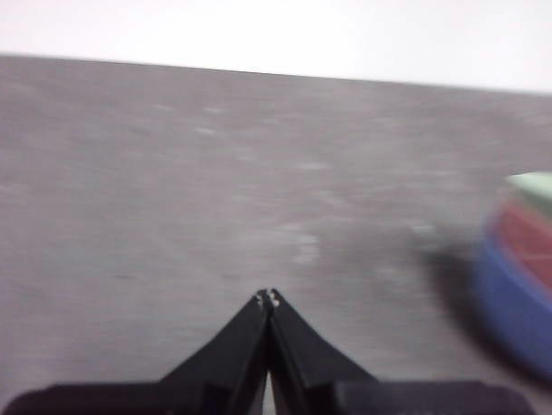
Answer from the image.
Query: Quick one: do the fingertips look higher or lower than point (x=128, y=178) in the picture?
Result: lower
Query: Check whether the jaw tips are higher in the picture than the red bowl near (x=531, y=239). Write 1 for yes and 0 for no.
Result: 0
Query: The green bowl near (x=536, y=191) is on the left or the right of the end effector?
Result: right
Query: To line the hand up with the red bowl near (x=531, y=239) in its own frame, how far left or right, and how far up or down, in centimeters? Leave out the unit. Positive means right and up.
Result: 15.8, -2.7
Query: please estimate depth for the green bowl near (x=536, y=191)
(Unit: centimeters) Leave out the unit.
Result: 27.6
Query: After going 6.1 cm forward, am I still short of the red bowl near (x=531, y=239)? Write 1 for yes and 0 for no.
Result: 1
